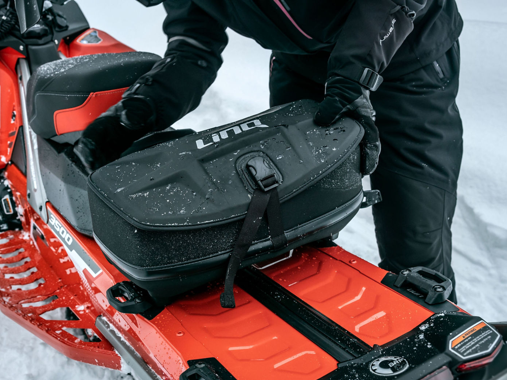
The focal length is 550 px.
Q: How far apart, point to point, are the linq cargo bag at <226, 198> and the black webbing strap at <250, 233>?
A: 2.7 inches
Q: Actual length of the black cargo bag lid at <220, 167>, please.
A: 16.7 inches
